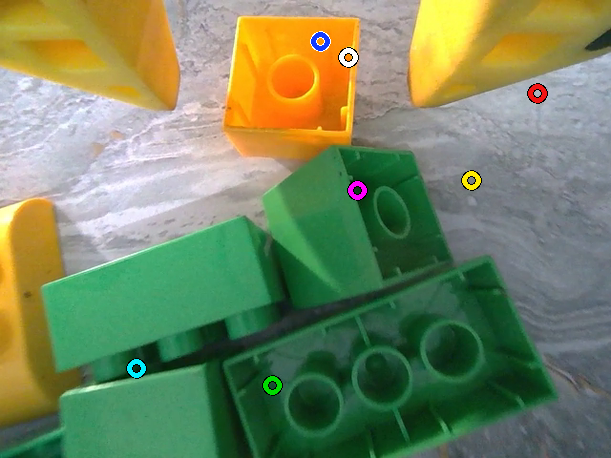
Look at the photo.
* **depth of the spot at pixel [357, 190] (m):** 0.088
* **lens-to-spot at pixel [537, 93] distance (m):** 0.108
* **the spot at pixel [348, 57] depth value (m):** 0.095
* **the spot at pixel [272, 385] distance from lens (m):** 0.097
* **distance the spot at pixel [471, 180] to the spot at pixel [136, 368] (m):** 0.099
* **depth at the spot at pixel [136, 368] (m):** 0.082
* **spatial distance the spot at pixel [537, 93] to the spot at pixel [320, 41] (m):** 0.066
